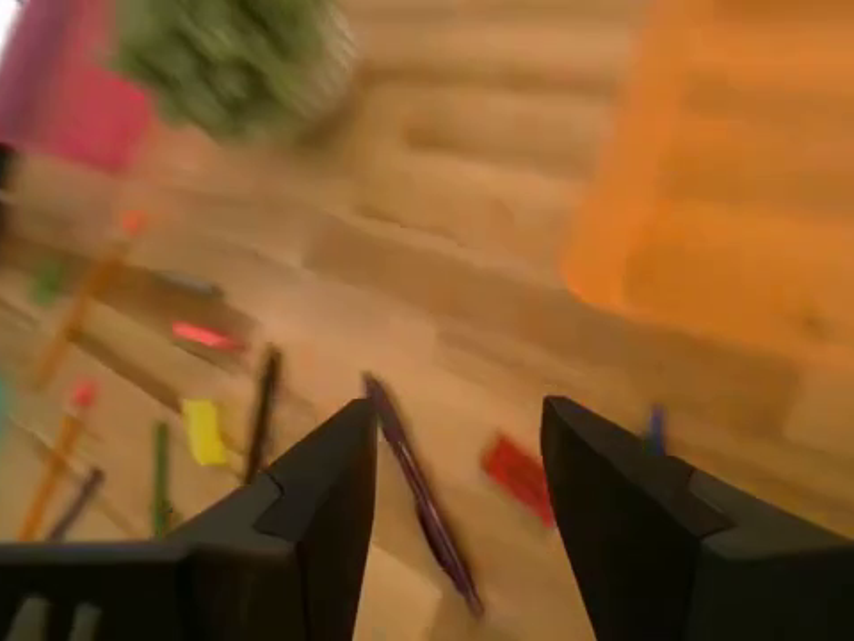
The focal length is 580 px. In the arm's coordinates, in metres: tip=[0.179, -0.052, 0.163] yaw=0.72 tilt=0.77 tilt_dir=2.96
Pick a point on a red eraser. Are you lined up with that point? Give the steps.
Red eraser: pixel (513, 465)
Going straight down, the gripper lands at: (644, 436)
Error right in the picture: about -0.062 m
Error up in the picture: about -0.013 m
Picture right, in the arm's axes = (cos(yaw), sin(yaw)) = (cos(0.72), sin(0.72)) = (0.752, 0.659)
Picture up, in the arm's axes = (-sin(yaw), cos(yaw)) = (-0.659, 0.752)
Move = error right * picture right + error up * picture up = -0.062 * (0.752, 0.659) + (-0.013) * (-0.659, 0.752) = (-0.038, -0.051) m
Target = tip + move = (0.179, -0.052) + (-0.038, -0.051) = (0.141, -0.103) m
Distance to move = sqrt((-0.038)^2 + (-0.051)^2) = 0.064 m
Lined up (within 0.02 m)? 0.064 >= 0.02, so no
